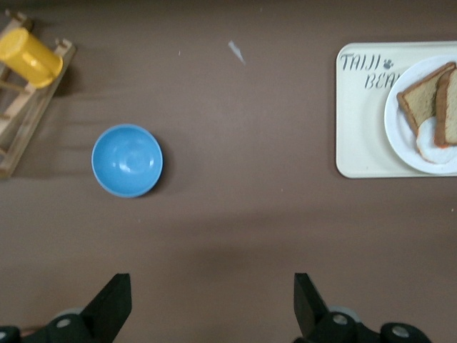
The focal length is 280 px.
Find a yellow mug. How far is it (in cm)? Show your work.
Position in the image: (24, 53)
Endpoints: (17, 72), (41, 42)
Size in pixels = √((41 - 17)² + (72 - 42)²) = 38 px
Physical size ≈ 6.7 cm
Depth = focal length × physical size / size in pixels = 280 × 6.7 / 38 = 49.4 cm
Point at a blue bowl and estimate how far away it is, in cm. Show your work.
Position in the image: (127, 160)
Endpoints: (127, 124), (127, 196)
Size in pixels = 196 - 124 = 72 px
Physical size ≈ 13.7 cm
Depth = focal length × physical size / size in pixels = 280 × 13.7 / 72 = 53.3 cm
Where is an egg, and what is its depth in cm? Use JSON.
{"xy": [433, 153], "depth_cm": 53.4}
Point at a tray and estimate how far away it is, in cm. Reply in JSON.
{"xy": [368, 67], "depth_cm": 54.9}
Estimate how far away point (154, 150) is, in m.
0.542
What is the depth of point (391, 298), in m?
0.562
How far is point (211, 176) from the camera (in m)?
0.565
